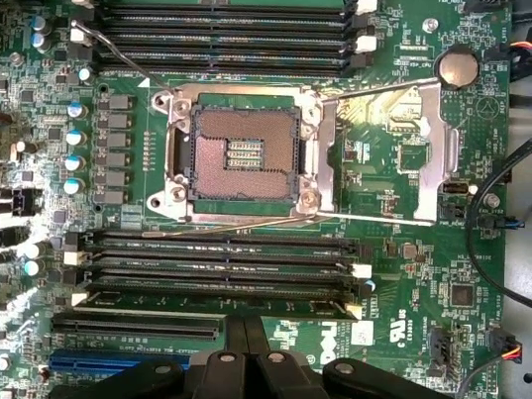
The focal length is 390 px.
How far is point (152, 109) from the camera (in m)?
0.216
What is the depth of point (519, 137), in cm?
21.5
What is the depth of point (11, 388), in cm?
21.7
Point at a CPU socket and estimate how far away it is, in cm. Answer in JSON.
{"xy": [242, 150], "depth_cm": 21.5}
